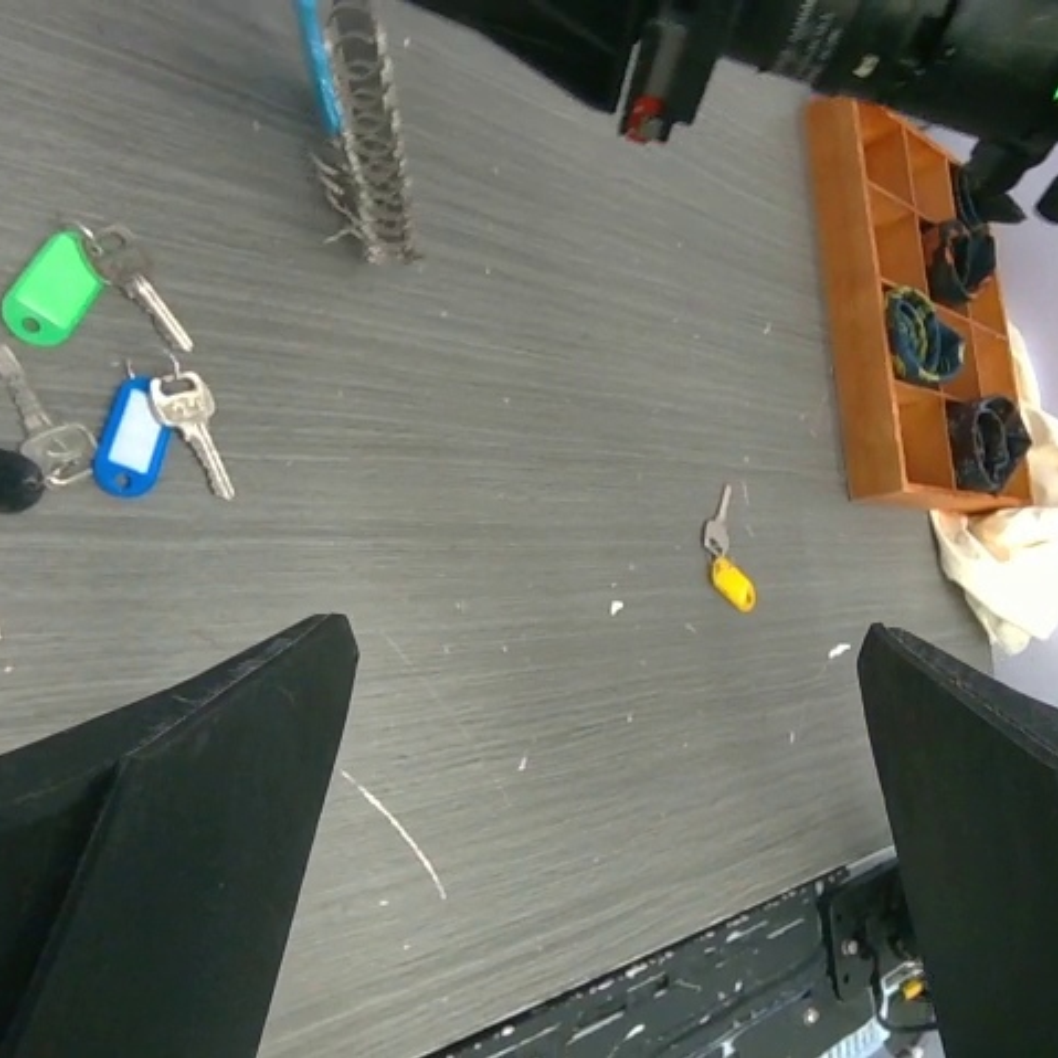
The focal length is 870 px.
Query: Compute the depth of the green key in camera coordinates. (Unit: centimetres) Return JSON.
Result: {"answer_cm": 31.5}
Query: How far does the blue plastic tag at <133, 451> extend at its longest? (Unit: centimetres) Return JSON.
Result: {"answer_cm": 4.0}
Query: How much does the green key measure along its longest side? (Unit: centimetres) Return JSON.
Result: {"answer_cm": 4.1}
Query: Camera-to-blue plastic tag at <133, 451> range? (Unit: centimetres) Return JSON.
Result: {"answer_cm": 32.2}
